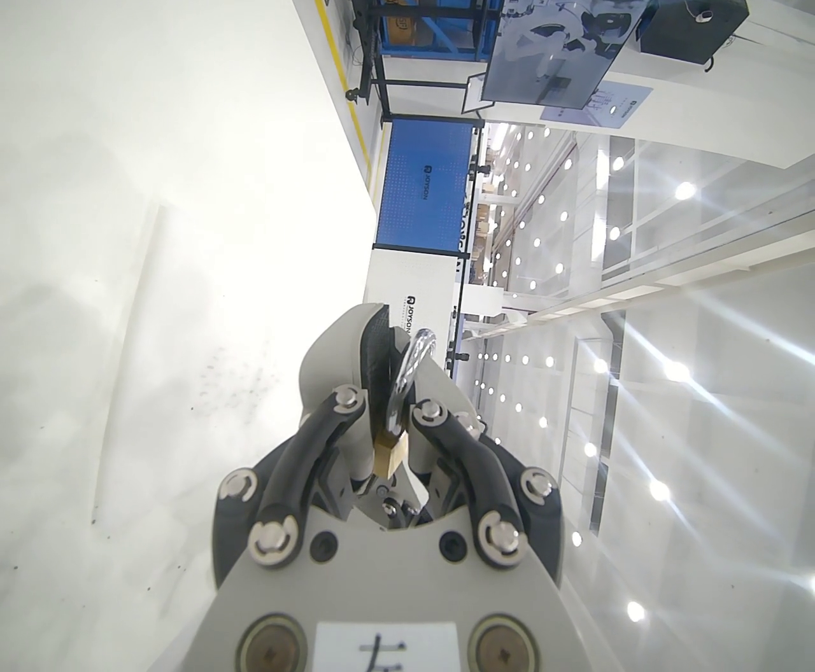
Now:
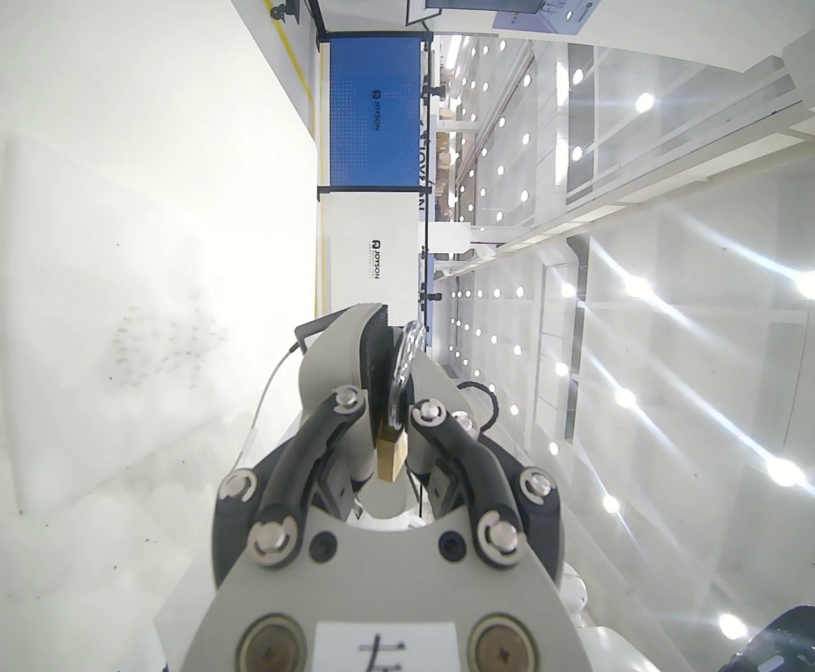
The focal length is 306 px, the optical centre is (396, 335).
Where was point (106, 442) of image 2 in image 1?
[175, 465]
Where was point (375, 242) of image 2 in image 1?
[411, 298]
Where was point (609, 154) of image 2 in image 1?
[647, 237]
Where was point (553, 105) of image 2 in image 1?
[593, 187]
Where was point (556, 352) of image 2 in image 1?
[585, 430]
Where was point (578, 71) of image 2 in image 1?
[619, 159]
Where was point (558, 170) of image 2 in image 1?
[595, 248]
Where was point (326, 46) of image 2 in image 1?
[388, 125]
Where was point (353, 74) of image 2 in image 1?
[409, 150]
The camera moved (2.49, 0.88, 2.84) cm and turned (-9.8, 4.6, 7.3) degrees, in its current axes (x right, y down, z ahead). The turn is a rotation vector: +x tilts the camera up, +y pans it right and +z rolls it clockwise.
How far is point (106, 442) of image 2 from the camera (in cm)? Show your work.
Match in image 1: (175, 465)
Lens distortion: too large to triangulate
Depth by eye: about 19.7 cm
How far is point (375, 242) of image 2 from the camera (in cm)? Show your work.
Match in image 1: (411, 298)
Lens distortion: small
Corrected for the turn = (411, 298) rotated by (9.8, -4.6, -7.3) degrees = (378, 243)
Shift in x = 378 - 375 = 3 px, too small to triangulate
Depth by eye: about 307.9 cm
